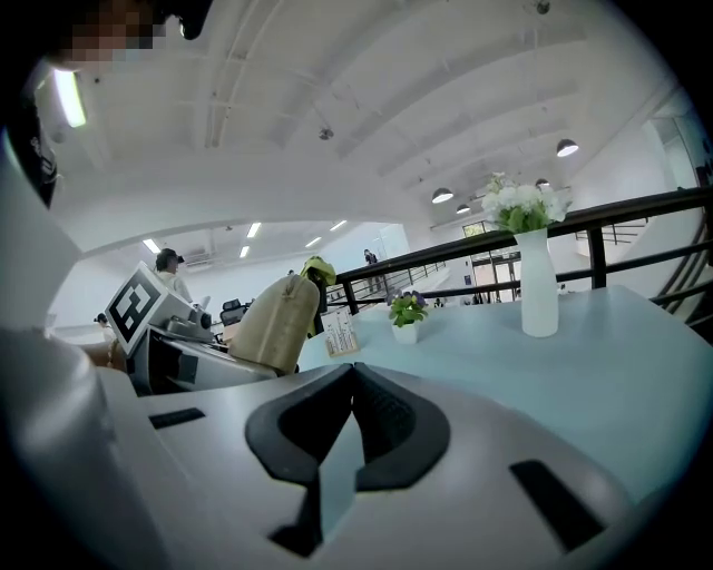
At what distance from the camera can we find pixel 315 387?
0.241 ft

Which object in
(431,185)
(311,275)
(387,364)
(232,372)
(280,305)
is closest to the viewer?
(232,372)

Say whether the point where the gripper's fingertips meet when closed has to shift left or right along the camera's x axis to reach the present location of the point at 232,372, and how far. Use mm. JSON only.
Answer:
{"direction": "left", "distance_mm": 79}

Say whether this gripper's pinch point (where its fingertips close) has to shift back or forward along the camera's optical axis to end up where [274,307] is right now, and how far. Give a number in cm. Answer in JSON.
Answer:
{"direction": "forward", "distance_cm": 2.6}

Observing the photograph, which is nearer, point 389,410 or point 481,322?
point 389,410

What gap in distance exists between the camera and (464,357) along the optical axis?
0.316 m

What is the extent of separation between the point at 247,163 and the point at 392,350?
3.333 m

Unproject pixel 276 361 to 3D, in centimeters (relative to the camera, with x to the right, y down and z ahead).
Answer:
(-6.2, 6.2, 11.9)

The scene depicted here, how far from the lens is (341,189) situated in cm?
346.5

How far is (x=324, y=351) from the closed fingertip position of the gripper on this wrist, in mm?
506

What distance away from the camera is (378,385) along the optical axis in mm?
77

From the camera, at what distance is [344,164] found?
3393 millimetres

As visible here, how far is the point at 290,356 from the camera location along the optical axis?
0.415 feet

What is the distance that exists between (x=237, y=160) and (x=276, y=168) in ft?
2.251

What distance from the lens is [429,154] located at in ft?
10.881

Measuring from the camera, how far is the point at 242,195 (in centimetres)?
221.3

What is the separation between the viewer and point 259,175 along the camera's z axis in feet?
7.628

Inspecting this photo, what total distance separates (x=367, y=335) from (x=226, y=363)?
1.810ft

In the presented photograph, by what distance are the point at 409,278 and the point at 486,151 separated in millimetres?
4033

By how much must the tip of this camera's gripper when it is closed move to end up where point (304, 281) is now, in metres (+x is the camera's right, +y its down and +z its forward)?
(-0.040, -0.054, 0.044)

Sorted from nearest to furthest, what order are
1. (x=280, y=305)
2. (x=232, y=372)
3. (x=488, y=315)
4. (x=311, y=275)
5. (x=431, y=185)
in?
(x=232, y=372), (x=280, y=305), (x=488, y=315), (x=311, y=275), (x=431, y=185)

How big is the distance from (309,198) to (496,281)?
620.1 centimetres

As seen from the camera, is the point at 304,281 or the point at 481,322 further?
the point at 481,322

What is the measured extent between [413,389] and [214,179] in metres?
3.233

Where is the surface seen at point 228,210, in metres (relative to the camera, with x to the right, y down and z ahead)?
(-1.942, -1.100, 2.115)

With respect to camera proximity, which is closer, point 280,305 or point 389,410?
point 389,410

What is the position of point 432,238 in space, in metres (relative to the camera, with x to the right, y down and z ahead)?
(2.700, -1.526, 5.469)
